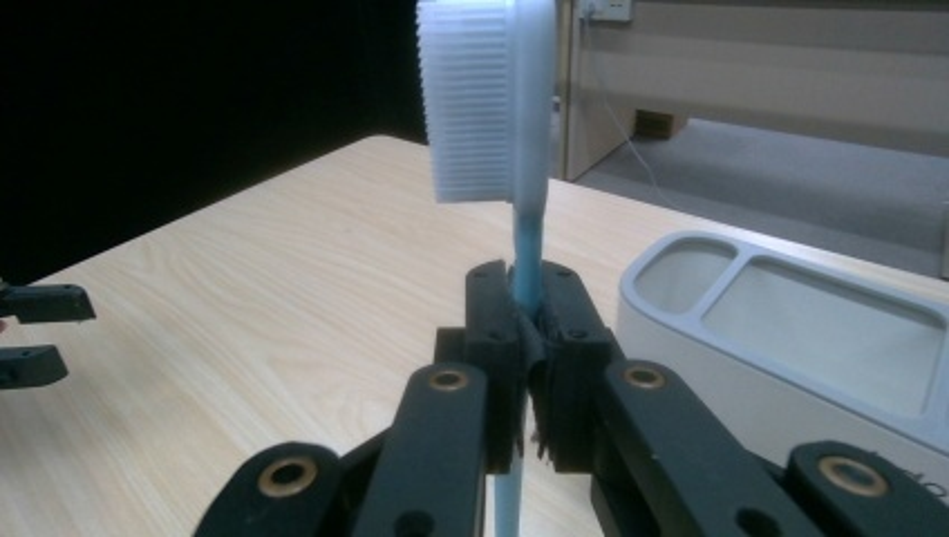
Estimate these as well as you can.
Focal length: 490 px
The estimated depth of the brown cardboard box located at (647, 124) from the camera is 218.3 cm.
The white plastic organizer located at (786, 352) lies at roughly 23.9 cm from the camera.
